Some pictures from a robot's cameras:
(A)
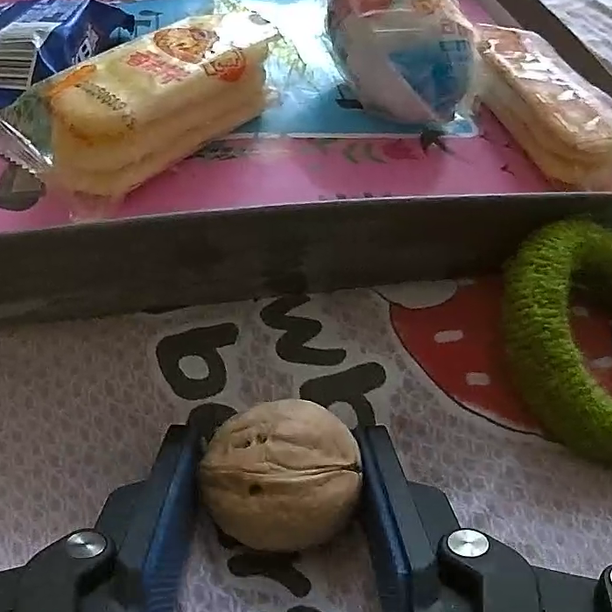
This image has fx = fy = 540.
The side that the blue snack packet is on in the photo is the left.
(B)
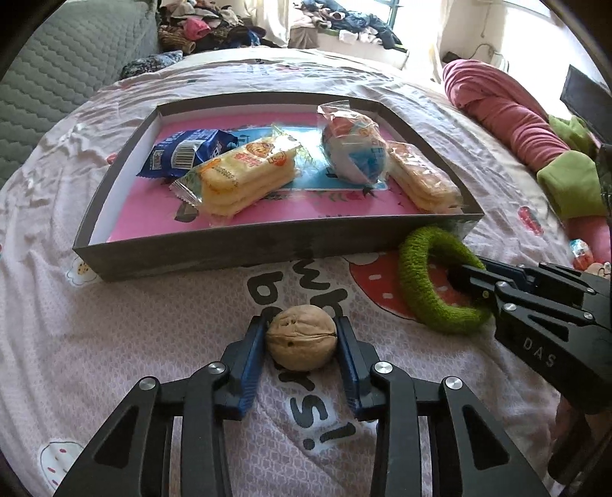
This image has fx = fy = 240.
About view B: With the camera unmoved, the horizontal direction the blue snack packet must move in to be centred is right.
